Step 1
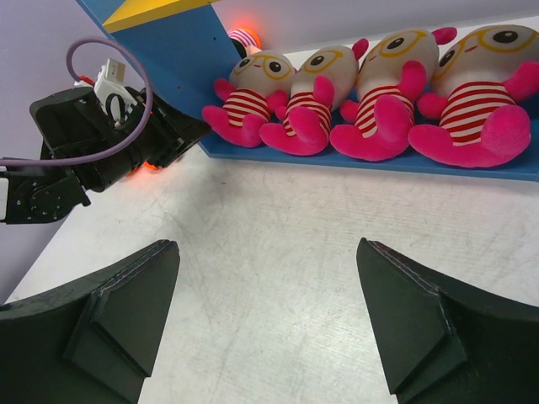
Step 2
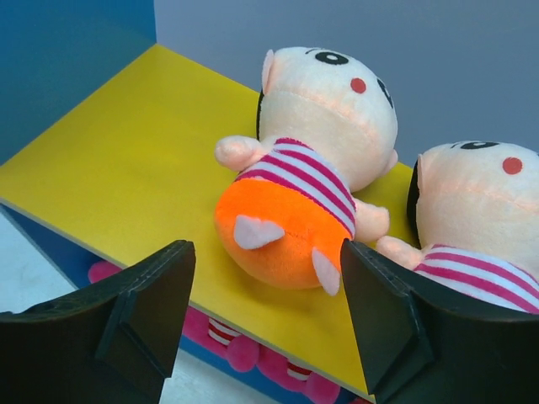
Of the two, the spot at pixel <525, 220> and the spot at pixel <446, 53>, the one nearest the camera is the spot at pixel <525, 220>.
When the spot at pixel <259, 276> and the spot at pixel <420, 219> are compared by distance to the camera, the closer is the spot at pixel <259, 276>.
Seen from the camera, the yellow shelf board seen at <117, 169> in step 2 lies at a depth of 245 mm.
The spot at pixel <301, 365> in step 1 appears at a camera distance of 355 mm.
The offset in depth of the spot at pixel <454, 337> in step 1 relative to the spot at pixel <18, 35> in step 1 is -571 mm.
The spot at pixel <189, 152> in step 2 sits 266 mm from the camera.
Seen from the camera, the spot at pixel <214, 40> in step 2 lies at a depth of 472 mm.
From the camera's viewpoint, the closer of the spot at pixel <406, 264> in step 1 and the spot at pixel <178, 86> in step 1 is the spot at pixel <406, 264> in step 1.
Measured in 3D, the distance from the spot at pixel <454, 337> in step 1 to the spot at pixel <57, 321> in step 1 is 84 mm.
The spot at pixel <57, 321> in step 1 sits 66 mm from the camera.
